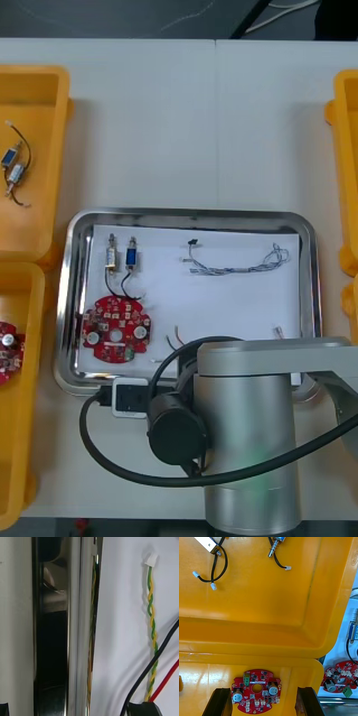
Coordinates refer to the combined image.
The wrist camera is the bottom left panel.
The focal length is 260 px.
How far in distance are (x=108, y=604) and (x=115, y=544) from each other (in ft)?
0.09

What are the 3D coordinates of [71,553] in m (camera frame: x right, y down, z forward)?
(-0.005, -0.021, 0.074)

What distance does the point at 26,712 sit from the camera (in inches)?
5.22

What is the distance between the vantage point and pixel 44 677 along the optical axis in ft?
0.29

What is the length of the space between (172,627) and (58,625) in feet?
0.21

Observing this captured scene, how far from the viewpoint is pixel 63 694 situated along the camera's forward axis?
9.1cm

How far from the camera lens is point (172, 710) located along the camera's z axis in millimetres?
145

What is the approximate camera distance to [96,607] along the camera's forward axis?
0.11 meters

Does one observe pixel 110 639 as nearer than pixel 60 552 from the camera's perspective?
No

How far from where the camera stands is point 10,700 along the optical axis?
0.13 meters

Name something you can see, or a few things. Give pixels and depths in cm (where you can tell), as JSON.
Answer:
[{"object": "metal tray", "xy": [51, 537], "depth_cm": 7.1}, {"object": "black wire", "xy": [170, 634]}]

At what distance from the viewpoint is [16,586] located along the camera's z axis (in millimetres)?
104

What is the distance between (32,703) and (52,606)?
0.228ft

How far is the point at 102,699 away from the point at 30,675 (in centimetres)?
3.6

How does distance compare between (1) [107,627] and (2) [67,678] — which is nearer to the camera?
(2) [67,678]

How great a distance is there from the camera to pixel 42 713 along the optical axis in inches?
3.67

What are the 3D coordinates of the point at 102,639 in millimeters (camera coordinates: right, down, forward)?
(5, 6, 121)

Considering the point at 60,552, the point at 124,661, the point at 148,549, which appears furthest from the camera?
the point at 124,661
